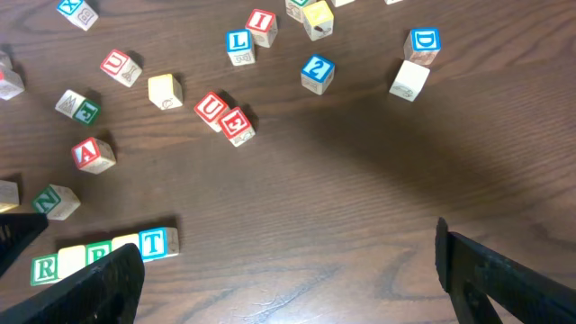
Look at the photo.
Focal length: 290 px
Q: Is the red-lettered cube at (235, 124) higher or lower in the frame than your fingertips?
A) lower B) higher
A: B
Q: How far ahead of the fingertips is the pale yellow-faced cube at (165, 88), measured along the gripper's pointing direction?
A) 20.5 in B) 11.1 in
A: B
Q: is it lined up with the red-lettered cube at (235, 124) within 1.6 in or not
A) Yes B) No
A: B
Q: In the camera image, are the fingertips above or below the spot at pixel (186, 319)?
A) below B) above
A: B
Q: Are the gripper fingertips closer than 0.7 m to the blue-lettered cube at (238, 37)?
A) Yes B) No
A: A
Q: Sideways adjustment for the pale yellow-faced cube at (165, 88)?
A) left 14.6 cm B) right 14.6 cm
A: A
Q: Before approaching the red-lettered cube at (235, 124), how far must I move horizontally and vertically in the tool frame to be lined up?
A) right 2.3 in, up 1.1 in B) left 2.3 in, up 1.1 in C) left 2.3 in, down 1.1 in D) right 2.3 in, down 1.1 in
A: C
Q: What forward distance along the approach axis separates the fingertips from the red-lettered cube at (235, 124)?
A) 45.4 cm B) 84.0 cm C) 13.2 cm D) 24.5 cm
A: D
